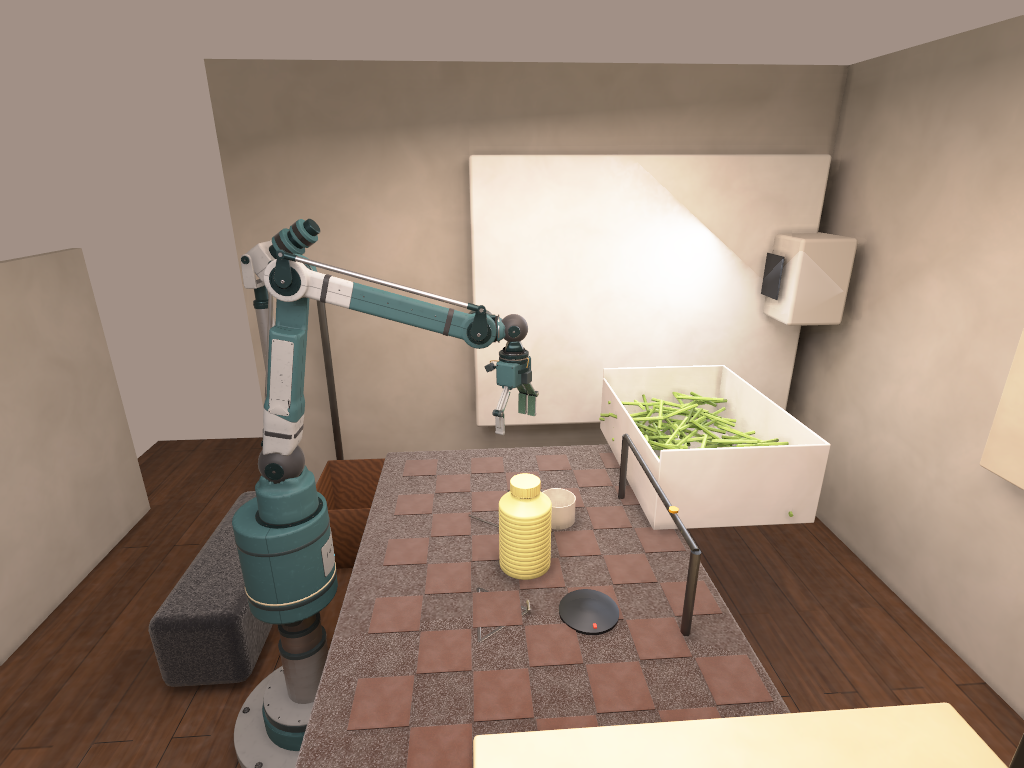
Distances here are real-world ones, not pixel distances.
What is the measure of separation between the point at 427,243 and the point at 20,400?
2.050m

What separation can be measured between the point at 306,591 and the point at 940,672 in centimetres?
256.8

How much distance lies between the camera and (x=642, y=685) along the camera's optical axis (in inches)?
56.80

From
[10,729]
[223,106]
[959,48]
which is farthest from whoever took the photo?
[223,106]

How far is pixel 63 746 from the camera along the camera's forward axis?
6.742ft

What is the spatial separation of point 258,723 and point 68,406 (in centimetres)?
188.6

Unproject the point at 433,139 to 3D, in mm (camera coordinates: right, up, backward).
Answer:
(-419, 1304, -2996)

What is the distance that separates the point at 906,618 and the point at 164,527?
3980mm

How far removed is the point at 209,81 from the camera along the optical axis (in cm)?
282.9

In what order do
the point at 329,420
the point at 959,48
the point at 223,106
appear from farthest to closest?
the point at 329,420 > the point at 223,106 > the point at 959,48

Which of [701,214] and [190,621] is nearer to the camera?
[190,621]

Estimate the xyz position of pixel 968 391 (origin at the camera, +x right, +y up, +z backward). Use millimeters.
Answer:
(1903, -31, -2342)

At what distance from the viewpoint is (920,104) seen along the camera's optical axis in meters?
2.548

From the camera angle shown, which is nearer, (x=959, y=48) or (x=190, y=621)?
(x=190, y=621)

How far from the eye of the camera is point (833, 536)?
3229 millimetres

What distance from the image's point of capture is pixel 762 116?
307.5 centimetres

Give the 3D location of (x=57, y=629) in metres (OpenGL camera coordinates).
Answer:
(-2.092, -1.130, -2.586)

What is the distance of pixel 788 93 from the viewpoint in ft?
9.986

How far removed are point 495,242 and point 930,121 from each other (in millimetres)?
2044

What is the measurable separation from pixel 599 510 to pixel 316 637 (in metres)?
1.131

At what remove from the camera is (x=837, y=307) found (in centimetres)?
294.0

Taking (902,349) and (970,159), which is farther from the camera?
(902,349)

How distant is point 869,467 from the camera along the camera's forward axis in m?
2.945
